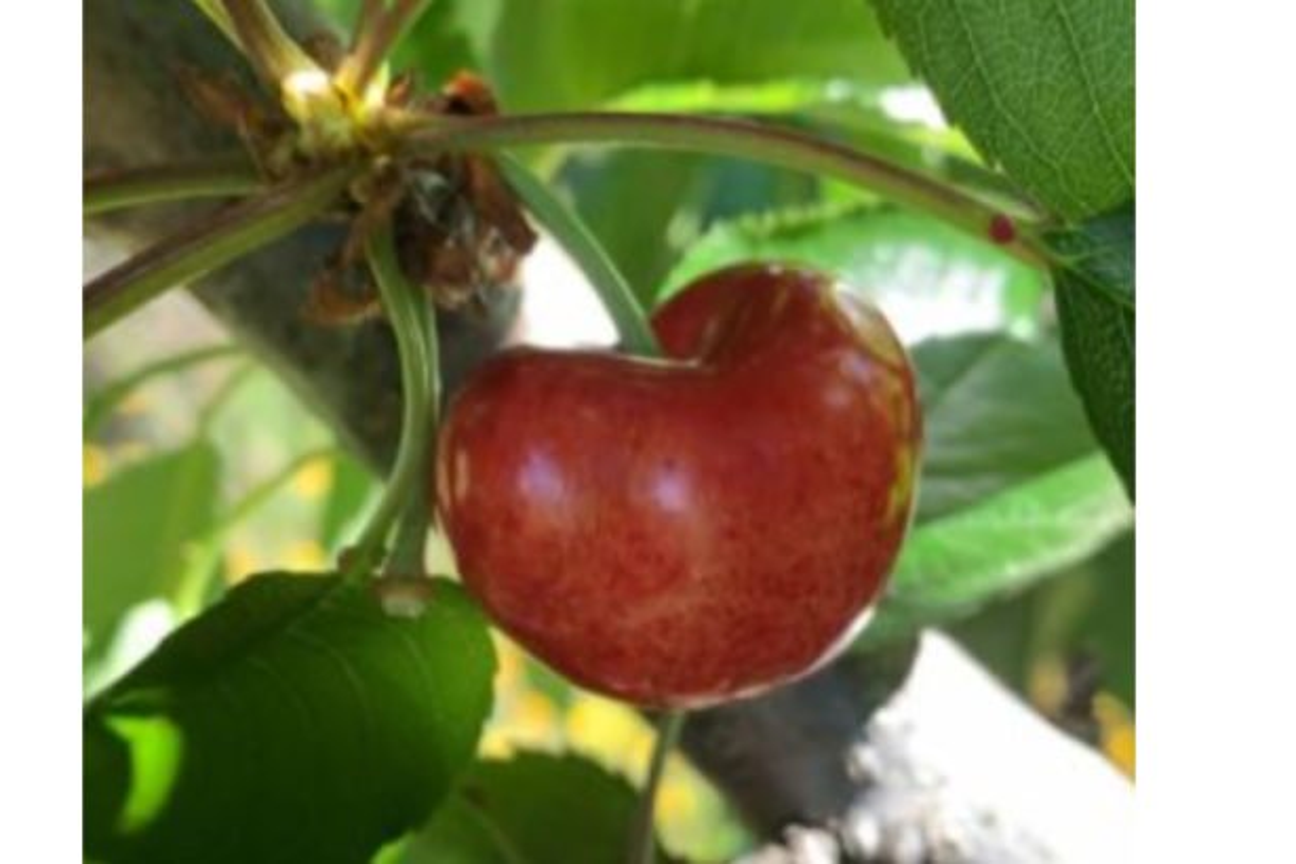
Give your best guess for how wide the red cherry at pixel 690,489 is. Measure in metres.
0.025
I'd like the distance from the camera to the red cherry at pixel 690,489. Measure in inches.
9.1
